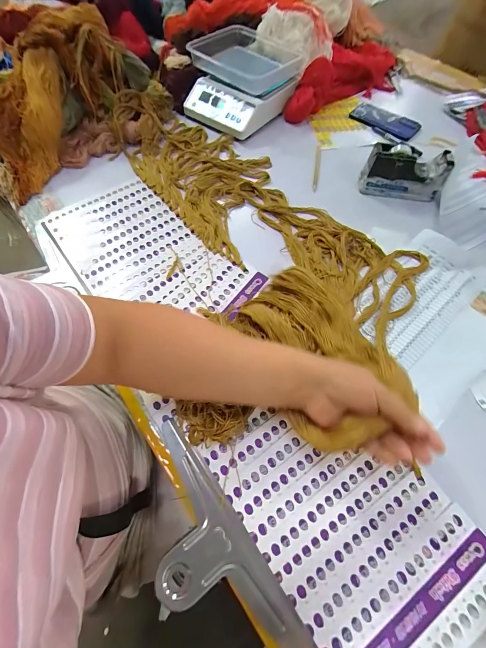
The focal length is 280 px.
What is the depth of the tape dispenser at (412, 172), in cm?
55.3
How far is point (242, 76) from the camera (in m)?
0.64
